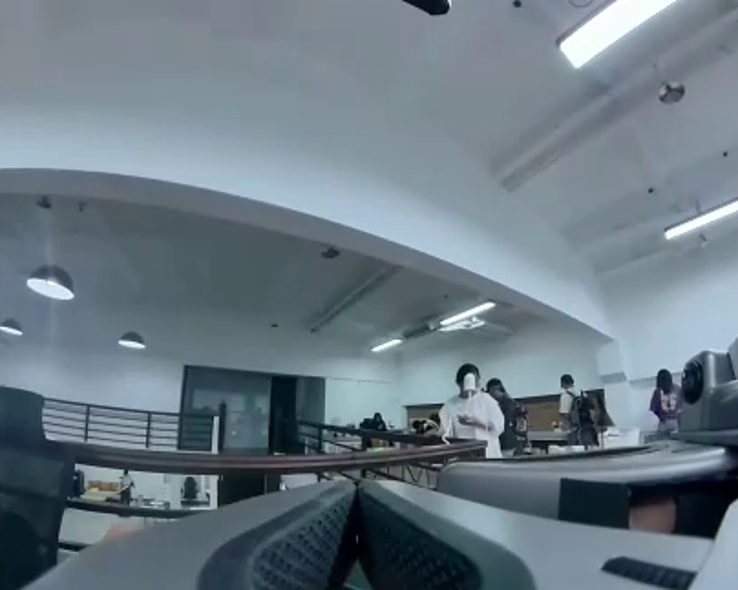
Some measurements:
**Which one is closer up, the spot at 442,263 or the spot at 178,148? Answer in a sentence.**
Checking the spot at 442,263 against the spot at 178,148, the one with less depth is the spot at 178,148.

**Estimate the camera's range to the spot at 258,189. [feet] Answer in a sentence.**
Along the camera's viewing axis, the spot at 258,189 is 4.5 ft out.

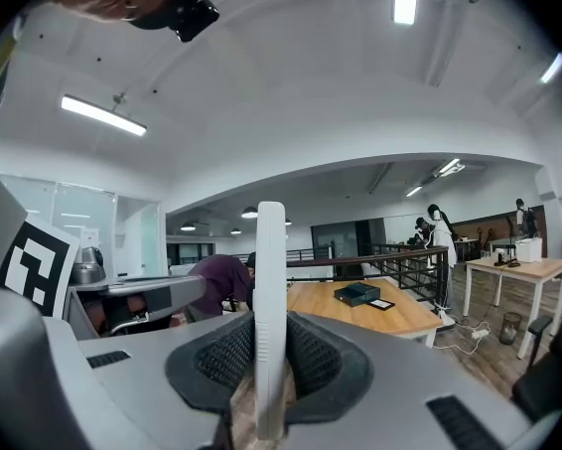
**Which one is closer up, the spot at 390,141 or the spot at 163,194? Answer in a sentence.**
Checking the spot at 390,141 against the spot at 163,194, the one with less depth is the spot at 390,141.

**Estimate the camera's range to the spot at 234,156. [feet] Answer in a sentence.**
Along the camera's viewing axis, the spot at 234,156 is 8.0 ft out.

